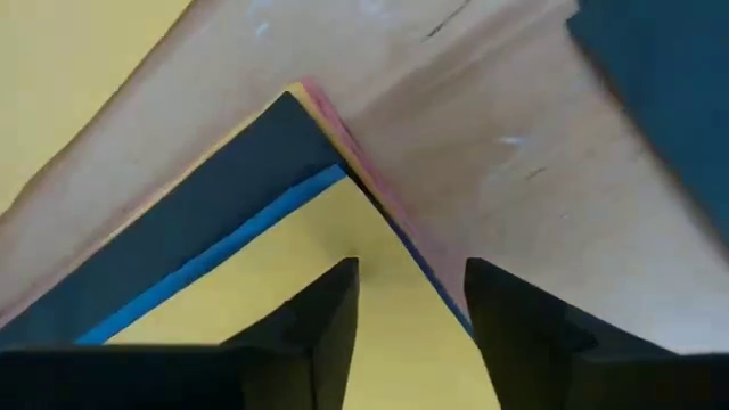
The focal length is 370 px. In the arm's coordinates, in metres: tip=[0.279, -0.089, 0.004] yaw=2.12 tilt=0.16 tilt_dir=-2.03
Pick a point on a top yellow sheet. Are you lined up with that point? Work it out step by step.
Top yellow sheet: at (376, 228)
Spot straight below the gripper: (401, 264)
Gap right in the image ≈ -0.008 m
Gap up in the image ≈ 0.013 m
Image right, in the arm's axes = (cos(yaw), sin(yaw)) = (cos(2.12), sin(2.12)) = (-0.522, 0.853)
Image up, in the arm's axes = (-sin(yaw), cos(yaw)) = (-0.853, -0.522)
Move = gap right × image right + gap up × image up = -0.008 × (-0.522, 0.853) + 0.013 × (-0.853, -0.522) = (-0.007, -0.014) m
New position = tip + move = (0.279, -0.089) + (-0.007, -0.014) = (0.272, -0.103) m
Distance to move = √((-0.007)² + (-0.014)²) = 0.016 m
Lined up (within 0.02 m)? 0.016 < 0.02, so yes
